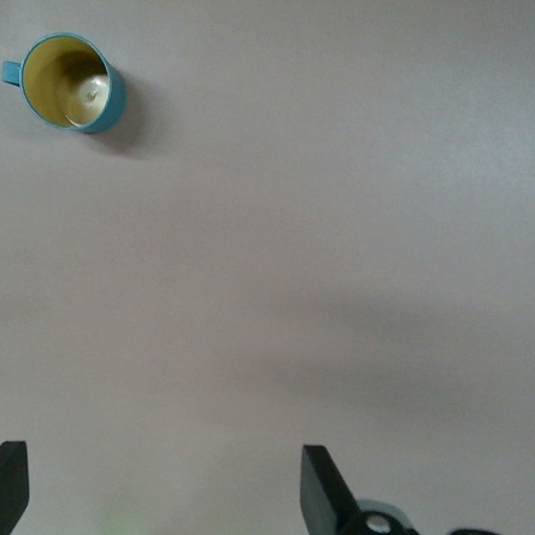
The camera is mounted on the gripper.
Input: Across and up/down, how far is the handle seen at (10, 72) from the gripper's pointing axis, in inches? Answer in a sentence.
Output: The alignment correction needed for the handle seen at (10, 72) in the gripper's frame is 6.3 in to the left and 8.8 in up.
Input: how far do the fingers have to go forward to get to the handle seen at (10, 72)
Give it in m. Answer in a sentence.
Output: Moving straight along its axis, the tool tip reaches the level of the handle seen at (10, 72) after 0.293 m.
